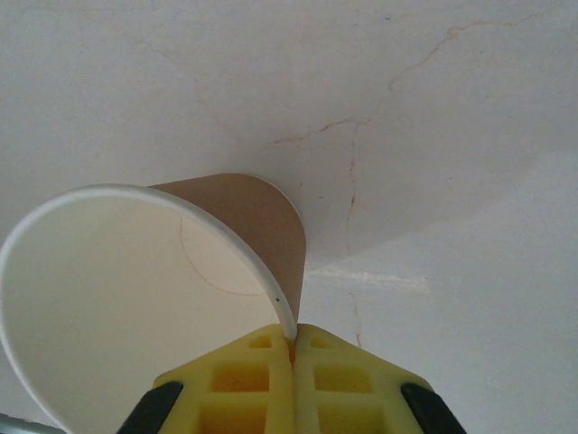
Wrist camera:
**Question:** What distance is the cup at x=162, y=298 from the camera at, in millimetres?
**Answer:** 151

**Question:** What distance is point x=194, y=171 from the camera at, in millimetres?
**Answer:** 173

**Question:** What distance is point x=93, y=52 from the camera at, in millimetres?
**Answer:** 165

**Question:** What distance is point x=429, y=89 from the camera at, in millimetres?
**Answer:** 140

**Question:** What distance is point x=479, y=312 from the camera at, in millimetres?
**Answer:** 163

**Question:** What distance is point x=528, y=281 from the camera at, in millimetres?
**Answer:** 154

